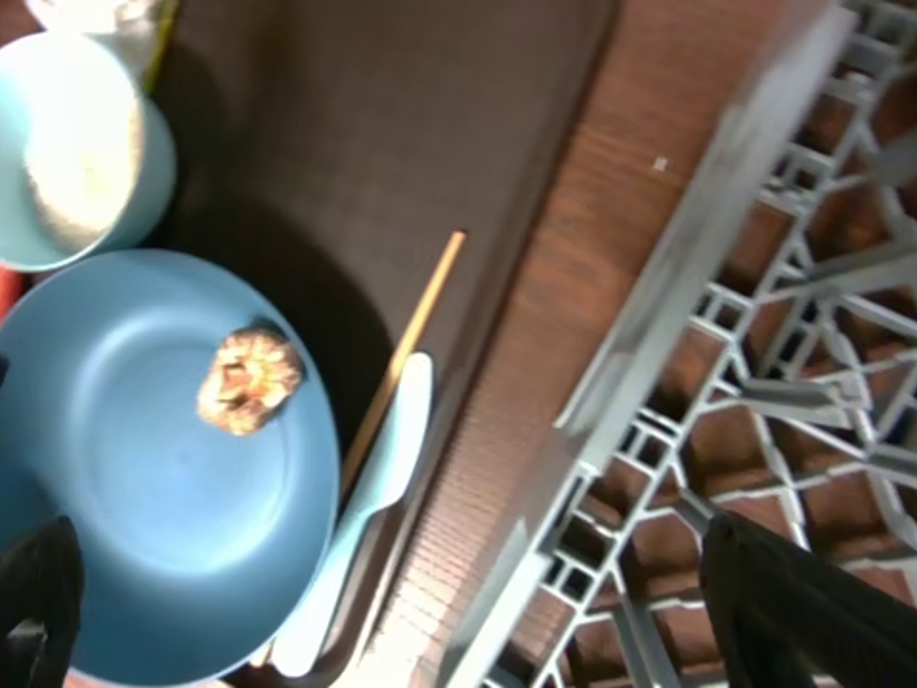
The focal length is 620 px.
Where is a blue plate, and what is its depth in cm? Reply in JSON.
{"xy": [197, 505], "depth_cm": 32.5}
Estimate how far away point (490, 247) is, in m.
0.298
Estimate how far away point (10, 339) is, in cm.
30.6
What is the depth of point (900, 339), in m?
0.253
